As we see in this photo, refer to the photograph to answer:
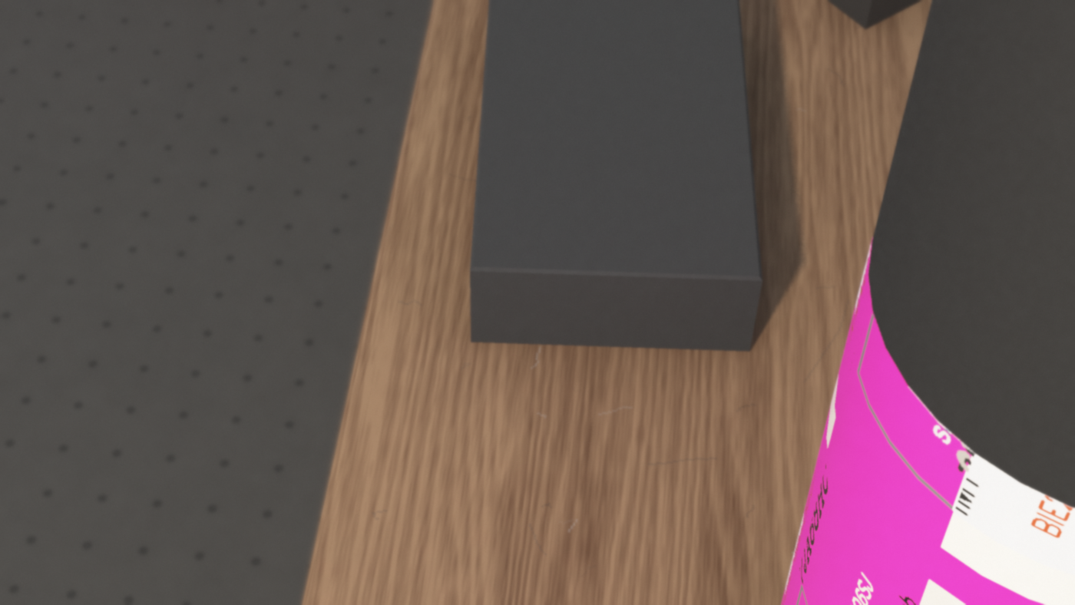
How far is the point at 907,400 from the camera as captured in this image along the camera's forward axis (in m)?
0.26

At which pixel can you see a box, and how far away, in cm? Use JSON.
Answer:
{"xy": [615, 177], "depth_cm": 46.3}

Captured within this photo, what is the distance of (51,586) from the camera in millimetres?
1403

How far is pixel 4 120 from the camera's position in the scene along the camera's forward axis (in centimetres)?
176.9

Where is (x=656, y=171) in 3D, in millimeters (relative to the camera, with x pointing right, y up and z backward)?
(33, 36, -465)

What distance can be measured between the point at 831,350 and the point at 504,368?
9.0 centimetres

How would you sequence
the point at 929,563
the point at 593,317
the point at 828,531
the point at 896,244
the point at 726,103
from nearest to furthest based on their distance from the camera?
1. the point at 896,244
2. the point at 929,563
3. the point at 828,531
4. the point at 593,317
5. the point at 726,103

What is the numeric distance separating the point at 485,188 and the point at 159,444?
110.1 centimetres

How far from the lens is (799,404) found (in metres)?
0.45

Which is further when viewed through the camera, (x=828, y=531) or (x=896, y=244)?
(x=828, y=531)

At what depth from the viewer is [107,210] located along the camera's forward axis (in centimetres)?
168.7

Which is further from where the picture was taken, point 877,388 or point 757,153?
point 757,153

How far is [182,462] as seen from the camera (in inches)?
58.59

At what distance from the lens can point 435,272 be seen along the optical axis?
18.91 inches

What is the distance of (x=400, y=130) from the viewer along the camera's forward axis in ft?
5.81

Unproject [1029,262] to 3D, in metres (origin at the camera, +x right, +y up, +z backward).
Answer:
(0.064, 0.005, -0.221)

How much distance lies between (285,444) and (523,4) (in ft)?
3.41

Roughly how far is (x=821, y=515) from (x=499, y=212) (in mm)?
169
